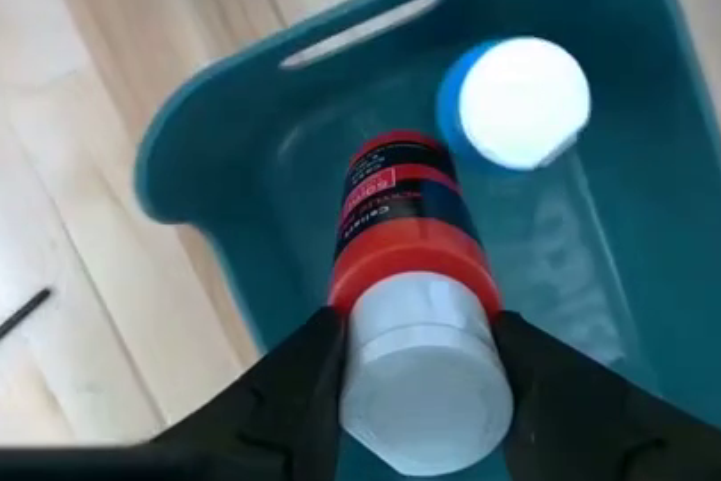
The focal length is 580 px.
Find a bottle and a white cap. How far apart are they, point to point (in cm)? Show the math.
Bottle: at (399, 241), depth ≈ 10.6 cm
White cap: at (517, 100), depth ≈ 11.4 cm
Offset in the image plane ≈ 3.7 cm
Depth offset = 11.4 - 10.6 = 0.8 cm
Total distance = sqrt(offset in the image plane^2 + depth offset^2) = sqrt(3.7^2 + 0.8^2) = 3.8 cm
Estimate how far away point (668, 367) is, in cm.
20.9
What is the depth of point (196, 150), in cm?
16.9
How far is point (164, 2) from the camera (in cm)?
22.1
